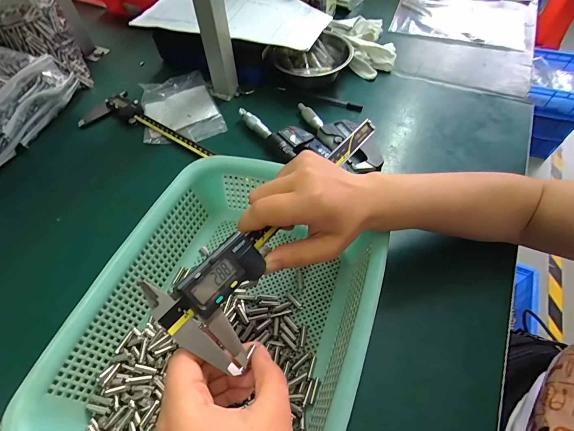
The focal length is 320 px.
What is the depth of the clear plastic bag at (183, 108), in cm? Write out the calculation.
Edge pixels: (144, 129), (227, 129)
Actual size ≈ 12.9 cm
Apparent size = 227 - 144 = 83 px
Distance from the camera = focal length × actual size / apparent size = 320 × 12.9 / 83 = 49.7 cm
